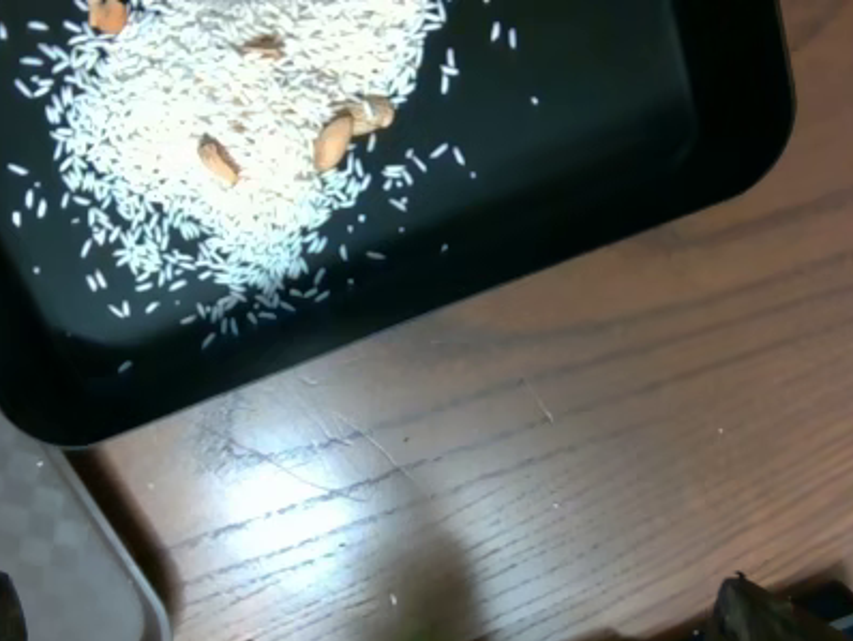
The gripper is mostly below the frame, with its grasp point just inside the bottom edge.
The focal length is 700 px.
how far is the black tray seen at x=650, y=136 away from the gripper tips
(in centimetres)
22.5 cm
